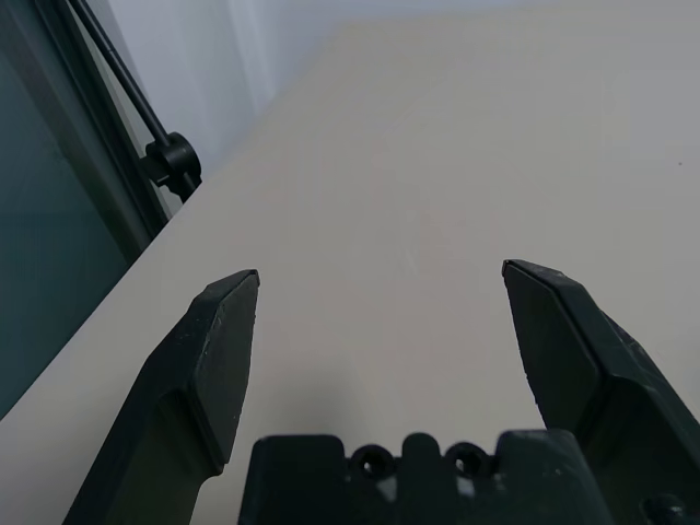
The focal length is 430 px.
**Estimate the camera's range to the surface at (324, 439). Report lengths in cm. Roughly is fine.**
6 cm

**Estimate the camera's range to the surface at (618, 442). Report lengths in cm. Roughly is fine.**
8 cm

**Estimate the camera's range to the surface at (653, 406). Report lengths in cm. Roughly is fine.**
7 cm

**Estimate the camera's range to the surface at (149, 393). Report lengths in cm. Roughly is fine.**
8 cm

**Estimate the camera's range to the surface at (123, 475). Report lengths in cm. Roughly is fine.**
6 cm

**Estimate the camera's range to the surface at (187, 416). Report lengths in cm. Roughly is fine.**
8 cm

